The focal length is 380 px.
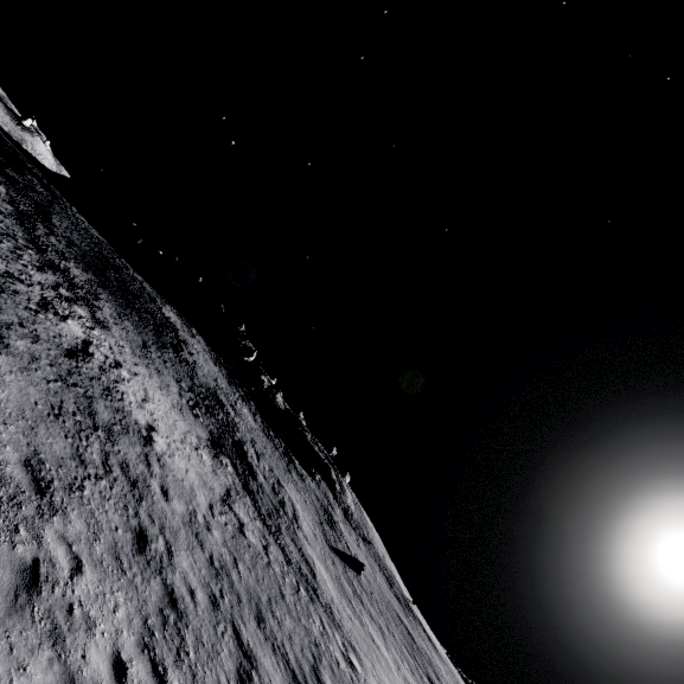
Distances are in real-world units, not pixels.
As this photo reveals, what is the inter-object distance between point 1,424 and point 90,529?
2.81 m

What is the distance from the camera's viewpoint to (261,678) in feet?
32.3

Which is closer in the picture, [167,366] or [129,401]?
[129,401]

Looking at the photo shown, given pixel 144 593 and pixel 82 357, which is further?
pixel 82 357

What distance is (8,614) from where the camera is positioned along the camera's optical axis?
16.1ft

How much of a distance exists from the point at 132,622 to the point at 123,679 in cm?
124

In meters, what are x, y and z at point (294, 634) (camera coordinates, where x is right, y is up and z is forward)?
(-1.81, -11.01, 14.40)

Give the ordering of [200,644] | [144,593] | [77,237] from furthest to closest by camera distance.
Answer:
1. [77,237]
2. [200,644]
3. [144,593]

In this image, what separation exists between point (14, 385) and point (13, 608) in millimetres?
6155

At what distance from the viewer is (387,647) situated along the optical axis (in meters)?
30.2

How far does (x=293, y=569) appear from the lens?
69.8 feet

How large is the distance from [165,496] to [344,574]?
27181mm

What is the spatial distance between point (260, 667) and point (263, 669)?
0.69 feet

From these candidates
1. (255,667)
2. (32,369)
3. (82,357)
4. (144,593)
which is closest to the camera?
(144,593)

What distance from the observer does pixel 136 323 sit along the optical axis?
30.1 meters

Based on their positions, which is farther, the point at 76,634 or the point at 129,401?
the point at 129,401

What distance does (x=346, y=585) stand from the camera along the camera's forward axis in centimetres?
3240

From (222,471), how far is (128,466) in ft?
37.9

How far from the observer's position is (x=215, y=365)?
48.6 meters

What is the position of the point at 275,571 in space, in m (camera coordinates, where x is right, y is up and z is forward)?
(-3.17, -10.85, 18.02)

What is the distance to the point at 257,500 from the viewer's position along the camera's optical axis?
25700mm

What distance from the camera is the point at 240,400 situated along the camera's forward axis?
4753 centimetres

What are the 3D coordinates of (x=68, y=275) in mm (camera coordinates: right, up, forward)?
(-16897, 4059, 23116)
